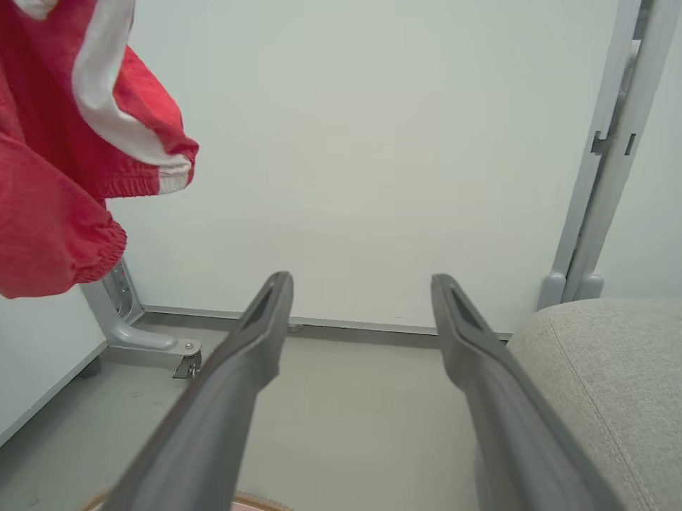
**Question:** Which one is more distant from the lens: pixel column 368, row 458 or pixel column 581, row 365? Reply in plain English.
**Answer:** Pixel column 368, row 458, by depth.

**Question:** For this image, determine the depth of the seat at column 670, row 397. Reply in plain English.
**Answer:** Roughly 267 millimeters from the viewpoint.

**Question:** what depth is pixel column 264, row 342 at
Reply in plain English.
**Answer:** Its depth is about 85 millimeters.

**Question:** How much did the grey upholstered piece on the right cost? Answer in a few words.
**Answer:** Can't tell from the photo

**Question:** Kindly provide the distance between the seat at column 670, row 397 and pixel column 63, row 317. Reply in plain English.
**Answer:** I get 889 millimeters.

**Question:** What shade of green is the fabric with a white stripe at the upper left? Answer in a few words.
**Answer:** It's red, not green

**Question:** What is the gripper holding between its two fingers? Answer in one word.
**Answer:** Nothing

